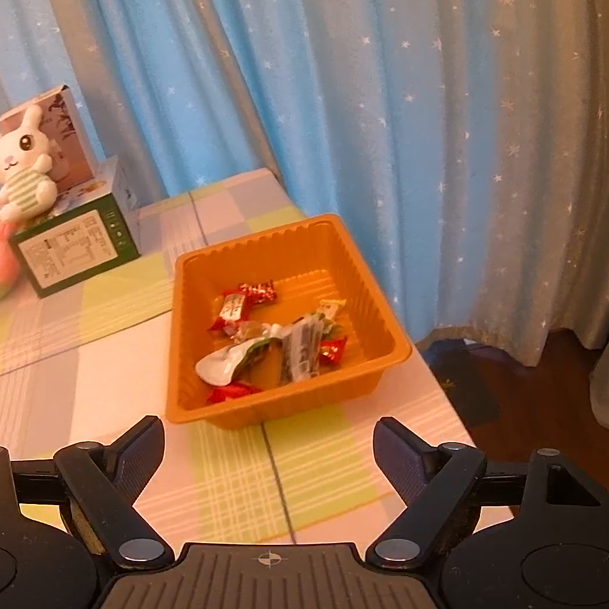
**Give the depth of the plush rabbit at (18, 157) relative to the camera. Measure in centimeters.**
Around 60.6 cm

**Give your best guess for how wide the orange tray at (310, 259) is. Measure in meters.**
Around 0.216 m

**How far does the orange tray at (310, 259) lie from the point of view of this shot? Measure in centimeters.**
Around 57.1 cm

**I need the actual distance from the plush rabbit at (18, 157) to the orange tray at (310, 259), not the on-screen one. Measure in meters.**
Around 0.510 m

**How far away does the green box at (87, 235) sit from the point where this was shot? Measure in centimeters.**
Around 67.6 cm

